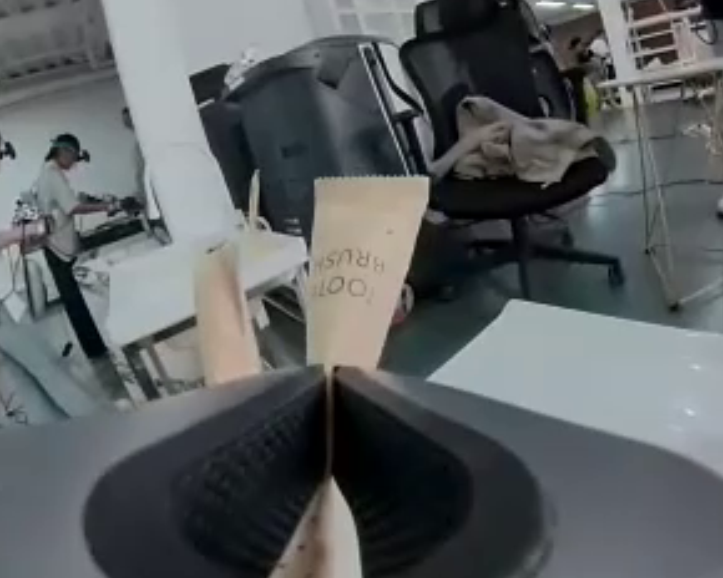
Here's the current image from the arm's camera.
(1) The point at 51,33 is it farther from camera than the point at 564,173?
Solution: Yes
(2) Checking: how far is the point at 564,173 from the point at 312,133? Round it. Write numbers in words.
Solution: Eighty centimetres
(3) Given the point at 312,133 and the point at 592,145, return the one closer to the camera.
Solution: The point at 592,145
